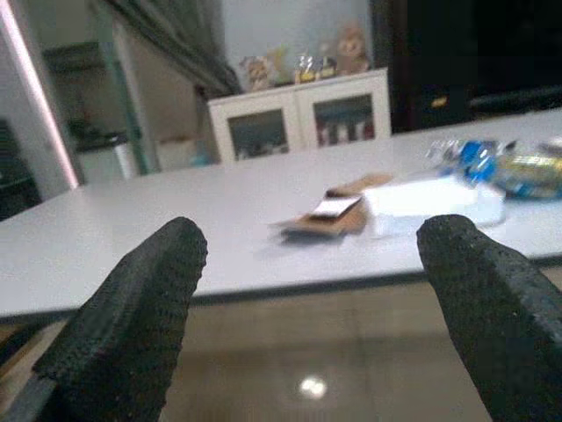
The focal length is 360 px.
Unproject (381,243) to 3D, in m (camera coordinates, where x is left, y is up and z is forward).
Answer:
(-0.109, -0.035, 0.396)

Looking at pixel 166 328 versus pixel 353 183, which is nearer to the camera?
pixel 166 328

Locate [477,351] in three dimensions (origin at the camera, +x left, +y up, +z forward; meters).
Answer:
(-0.042, -0.030, 0.076)

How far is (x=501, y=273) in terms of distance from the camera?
6.9cm

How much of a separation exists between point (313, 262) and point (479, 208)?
19.1cm

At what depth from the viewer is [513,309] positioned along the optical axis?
0.064 metres

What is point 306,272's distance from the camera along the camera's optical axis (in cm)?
36.8

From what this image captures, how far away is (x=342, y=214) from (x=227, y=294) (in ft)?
0.603

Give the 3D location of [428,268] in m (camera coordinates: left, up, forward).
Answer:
(-0.041, -0.016, 0.102)

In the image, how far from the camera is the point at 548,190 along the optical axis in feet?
1.350

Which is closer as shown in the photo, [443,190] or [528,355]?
[528,355]

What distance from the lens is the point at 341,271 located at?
0.360 metres

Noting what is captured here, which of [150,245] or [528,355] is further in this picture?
[150,245]

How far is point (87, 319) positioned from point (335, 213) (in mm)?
412

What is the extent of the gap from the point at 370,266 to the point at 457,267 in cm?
27.9

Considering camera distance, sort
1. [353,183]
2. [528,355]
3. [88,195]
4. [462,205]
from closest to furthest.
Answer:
[528,355], [462,205], [353,183], [88,195]

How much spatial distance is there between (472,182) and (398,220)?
0.110 m

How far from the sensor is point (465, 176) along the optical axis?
439mm

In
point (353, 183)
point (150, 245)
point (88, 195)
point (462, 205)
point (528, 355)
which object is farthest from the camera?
point (88, 195)

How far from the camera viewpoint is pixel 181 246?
88 mm

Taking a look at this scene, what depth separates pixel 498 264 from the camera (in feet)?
0.235

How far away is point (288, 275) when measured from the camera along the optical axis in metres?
0.369

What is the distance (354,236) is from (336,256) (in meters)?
0.047
